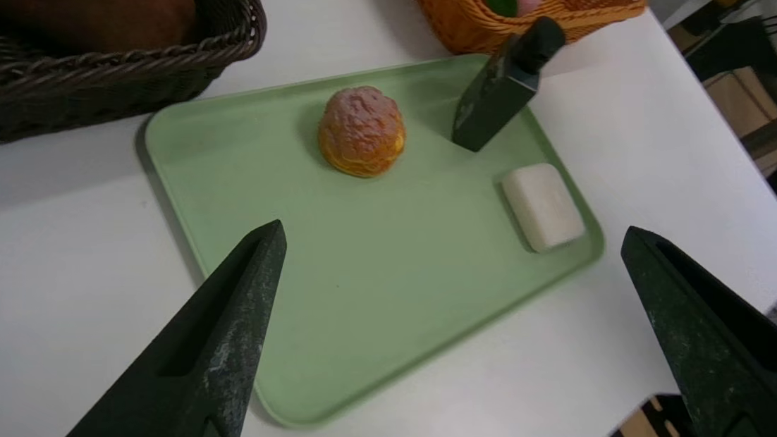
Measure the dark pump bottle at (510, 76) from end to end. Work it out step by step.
Real size: about 13.7 cm
Endpoints: (460, 144), (553, 21)
Apparent size = sqrt((553 - 460)^2 + (144 - 21)^2) = 154 px
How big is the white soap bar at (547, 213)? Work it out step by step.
Real size: about 8.3 cm
Endpoints: (523, 167), (562, 243)
Apparent size = sqrt((562 - 523)^2 + (243 - 167)^2) = 85 px
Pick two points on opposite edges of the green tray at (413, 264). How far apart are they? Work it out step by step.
Real size: about 26.5 cm
Endpoints: (295, 85), (449, 345)
Apparent size = sqrt((449 - 295)^2 + (345 - 85)^2) = 302 px
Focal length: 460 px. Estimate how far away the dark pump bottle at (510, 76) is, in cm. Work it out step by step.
Distance = focal length * real size / apparent size = 460 * 13.7 / 154 = 40.9 cm
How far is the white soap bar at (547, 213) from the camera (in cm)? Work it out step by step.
Distance = focal length * real size / apparent size = 460 * 8.3 / 85 = 44.9 cm
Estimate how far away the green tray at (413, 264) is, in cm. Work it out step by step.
Distance = focal length * real size / apparent size = 460 * 26.5 / 302 = 40.4 cm
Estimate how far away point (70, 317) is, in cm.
28.5
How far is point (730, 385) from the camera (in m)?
0.080
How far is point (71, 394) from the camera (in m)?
0.271
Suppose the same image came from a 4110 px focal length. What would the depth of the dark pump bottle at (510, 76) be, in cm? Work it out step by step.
Distance = focal length * real size / apparent size = 4110 * 13.7 / 154 = 365.6 cm
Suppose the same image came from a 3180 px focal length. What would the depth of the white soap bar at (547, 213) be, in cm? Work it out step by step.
Distance = focal length * real size / apparent size = 3180 * 8.3 / 85 = 310.5 cm
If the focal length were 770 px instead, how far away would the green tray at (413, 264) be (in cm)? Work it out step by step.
Distance = focal length * real size / apparent size = 770 * 26.5 / 302 = 67.6 cm
